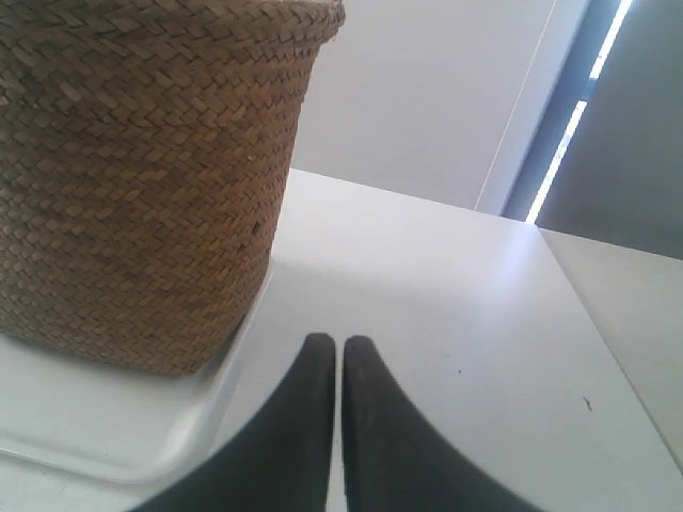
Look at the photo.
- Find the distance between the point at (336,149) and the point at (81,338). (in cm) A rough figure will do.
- Around 87 centimeters, point to point.
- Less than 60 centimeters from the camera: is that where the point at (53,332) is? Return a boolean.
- True
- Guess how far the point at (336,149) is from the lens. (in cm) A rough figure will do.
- Around 115 centimeters.
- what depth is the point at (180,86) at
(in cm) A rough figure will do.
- The depth is 25 centimeters.
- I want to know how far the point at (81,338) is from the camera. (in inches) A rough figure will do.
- I'd estimate 13 inches.
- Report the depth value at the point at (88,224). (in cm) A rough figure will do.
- About 28 centimeters.
